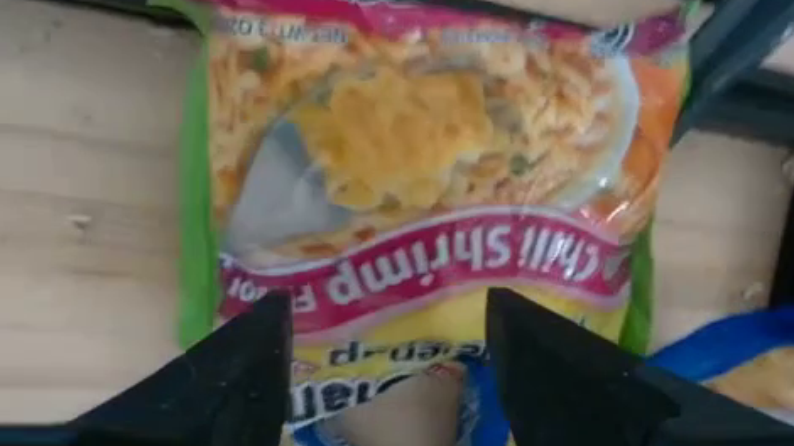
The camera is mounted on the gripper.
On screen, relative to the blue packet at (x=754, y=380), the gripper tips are higher.
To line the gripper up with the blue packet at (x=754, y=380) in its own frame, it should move 100mm right and 38mm down.
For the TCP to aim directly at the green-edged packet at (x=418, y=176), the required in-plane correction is 5mm right and 23mm up.
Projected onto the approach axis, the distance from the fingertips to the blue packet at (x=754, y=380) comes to 26mm.
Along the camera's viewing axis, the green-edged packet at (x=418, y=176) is 115mm out.
